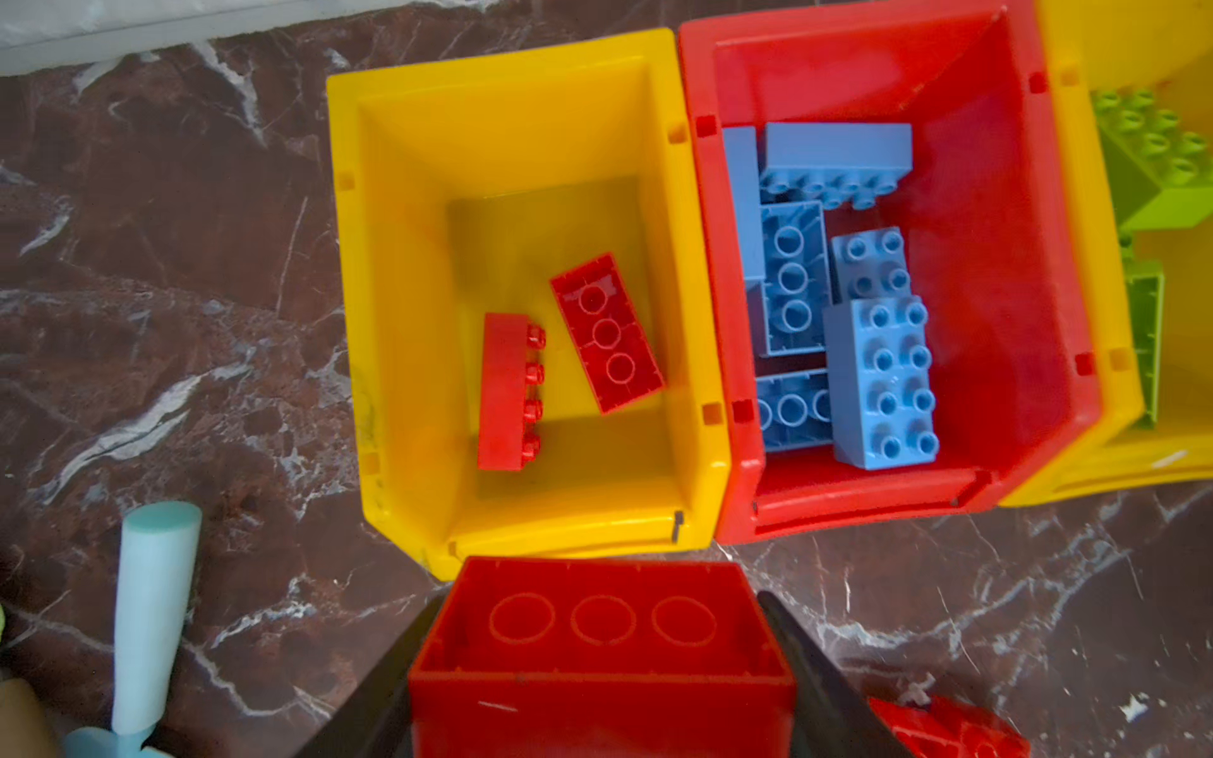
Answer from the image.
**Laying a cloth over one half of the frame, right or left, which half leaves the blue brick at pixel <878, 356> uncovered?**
left

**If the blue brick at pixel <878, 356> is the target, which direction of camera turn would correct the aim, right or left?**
right

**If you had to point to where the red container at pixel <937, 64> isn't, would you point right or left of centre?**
left

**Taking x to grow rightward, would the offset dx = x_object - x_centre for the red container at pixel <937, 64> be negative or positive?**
positive

